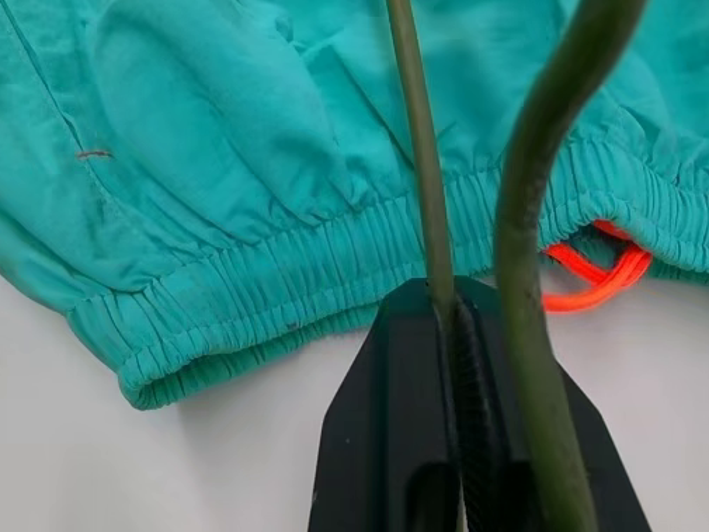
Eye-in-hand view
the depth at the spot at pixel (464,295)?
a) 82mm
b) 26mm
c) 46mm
a) 82mm
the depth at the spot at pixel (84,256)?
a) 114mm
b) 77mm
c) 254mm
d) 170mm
a) 114mm
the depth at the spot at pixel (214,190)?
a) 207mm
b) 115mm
b) 115mm
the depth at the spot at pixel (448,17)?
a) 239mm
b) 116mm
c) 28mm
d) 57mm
b) 116mm
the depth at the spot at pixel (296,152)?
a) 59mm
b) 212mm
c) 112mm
c) 112mm
